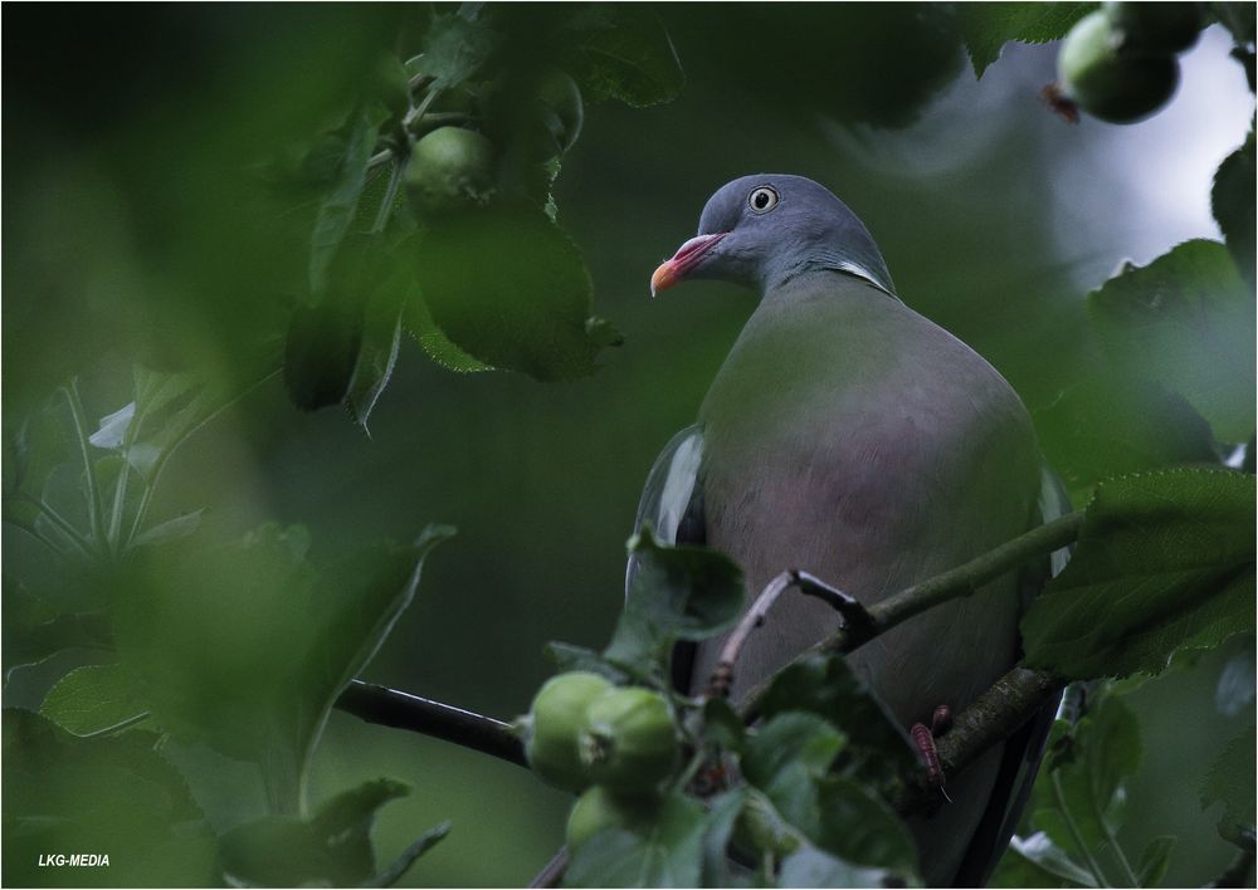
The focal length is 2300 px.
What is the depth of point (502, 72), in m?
0.54
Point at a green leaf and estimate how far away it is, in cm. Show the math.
Position in the image: (258, 639)
Opposite edges: (132, 669), (449, 533)
Span in pixels = √((449 − 132)² + (669 − 533)²) = 345 px
Real span ≈ 8.0 cm
Depth = focal length × real span ÷ span in pixels = 2300 × 8.0 ÷ 345 = 53.3 cm
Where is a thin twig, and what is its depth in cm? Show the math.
Position in the image: (937, 591)
Opposite edges: (744, 697), (1081, 518)
Span in pixels = √((1081 − 744)² + (697 − 518)²) = 382 px
Real span ≈ 9.3 cm
Depth = focal length × real span ÷ span in pixels = 2300 × 9.3 ÷ 382 = 56.0 cm
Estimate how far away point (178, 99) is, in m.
0.54
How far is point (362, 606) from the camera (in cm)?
52.4
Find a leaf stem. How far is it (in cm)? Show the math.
Position in the image: (87, 463)
Opposite edges: (72, 380), (101, 544)
Span in pixels = √((101 − 72)² + (544 − 380)²) = 167 px
Real span ≈ 4.4 cm
Depth = focal length × real span ÷ span in pixels = 2300 × 4.4 ÷ 167 = 60.6 cm
